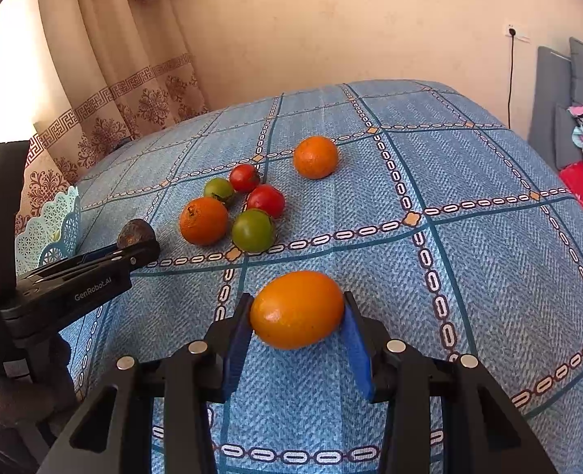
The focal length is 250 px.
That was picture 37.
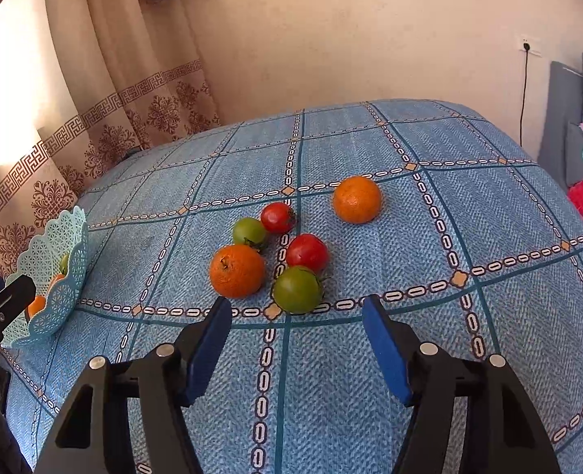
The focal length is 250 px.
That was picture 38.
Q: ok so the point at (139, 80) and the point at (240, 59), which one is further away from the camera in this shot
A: the point at (240, 59)
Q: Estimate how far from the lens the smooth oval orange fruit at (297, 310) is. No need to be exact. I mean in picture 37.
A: 10 cm
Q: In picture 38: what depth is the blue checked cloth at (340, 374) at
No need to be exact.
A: 12 cm
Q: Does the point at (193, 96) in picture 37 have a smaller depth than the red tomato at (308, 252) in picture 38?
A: nope
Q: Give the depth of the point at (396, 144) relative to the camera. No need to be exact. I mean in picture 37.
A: 21 cm
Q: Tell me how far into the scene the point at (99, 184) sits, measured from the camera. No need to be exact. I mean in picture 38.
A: 42 cm
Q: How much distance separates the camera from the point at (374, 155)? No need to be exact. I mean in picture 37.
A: 21 cm
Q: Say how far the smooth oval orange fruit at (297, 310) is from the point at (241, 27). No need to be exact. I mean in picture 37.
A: 113 cm
